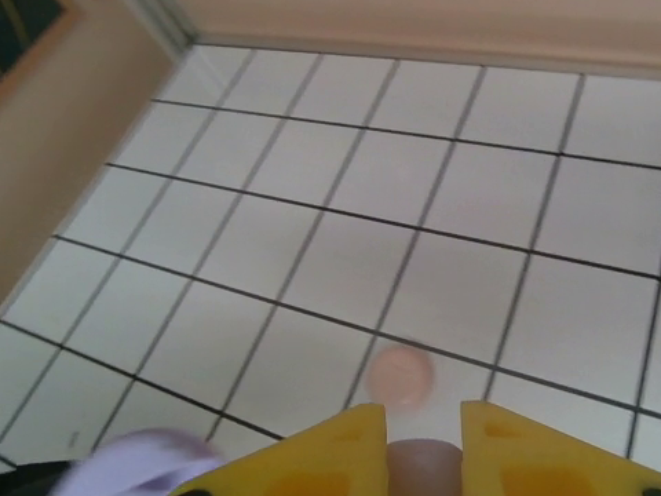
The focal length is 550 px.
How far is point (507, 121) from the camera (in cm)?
51.7
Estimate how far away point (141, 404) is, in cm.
46.1
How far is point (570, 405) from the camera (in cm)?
37.6
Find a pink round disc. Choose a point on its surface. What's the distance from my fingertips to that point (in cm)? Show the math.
Where the fingertips would meet: at (424, 433), depth: about 9.3 cm
Pink round disc: at (400, 375), depth: about 39.8 cm
Ahead = object depth - fingertip depth = 39.8 - 9.3 = 30.5 cm
Right of the fingertips: about -1.1 cm
Down from the fingertips: about 7.0 cm
Total distance = sqrt(ahead^2 + right^2 + down^2) = sqrt(30.5^2 + (-1.1)^2 + 7.0^2) = 31.3 cm
